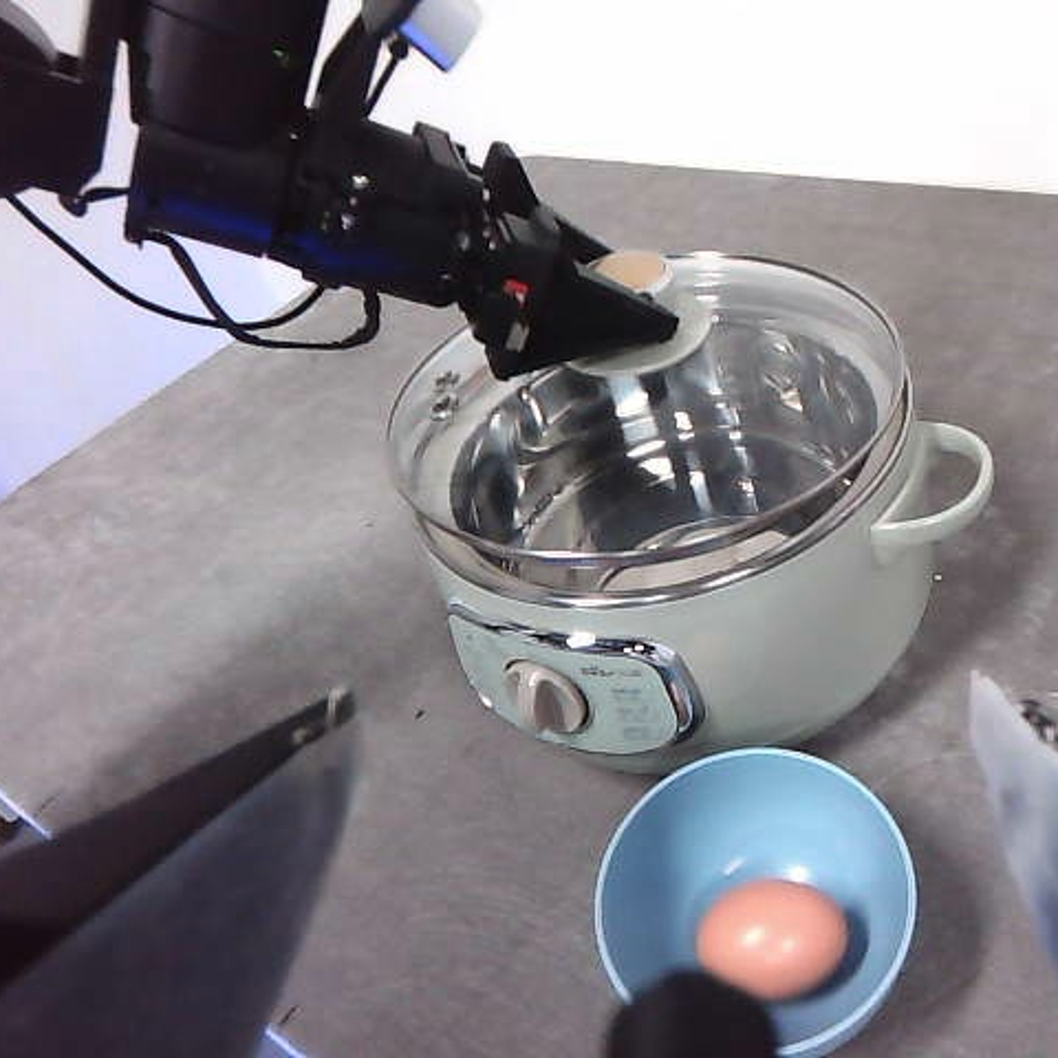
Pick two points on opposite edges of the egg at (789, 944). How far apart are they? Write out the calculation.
Physical size ≈ 5.1 cm
Opposite edges: (712, 906), (836, 968)
Size in the image = √((836 - 712)² + (968 - 906)²) = 139 px
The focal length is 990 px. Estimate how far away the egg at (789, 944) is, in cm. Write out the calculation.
Depth = focal length × physical size / size in the image = 990 × 5.1 / 139 = 36.3 cm
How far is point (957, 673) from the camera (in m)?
0.49
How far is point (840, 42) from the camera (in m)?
0.83
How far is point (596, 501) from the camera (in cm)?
55.2
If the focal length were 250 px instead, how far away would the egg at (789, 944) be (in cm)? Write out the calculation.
Depth = focal length × physical size / size in the image = 250 × 5.1 / 139 = 9.2 cm
